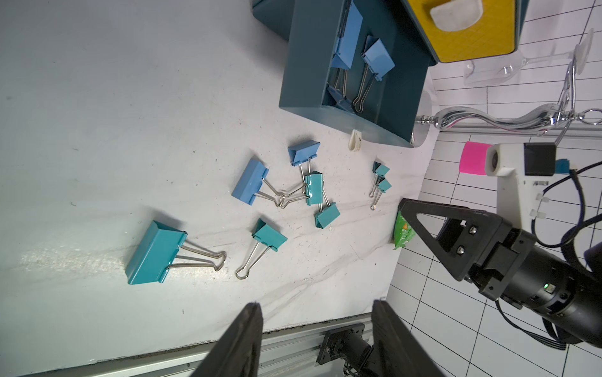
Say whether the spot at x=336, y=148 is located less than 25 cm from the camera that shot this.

no

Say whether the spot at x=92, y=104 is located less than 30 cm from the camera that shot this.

yes

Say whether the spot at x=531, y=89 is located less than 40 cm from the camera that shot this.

no

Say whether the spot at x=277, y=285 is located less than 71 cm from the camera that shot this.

yes

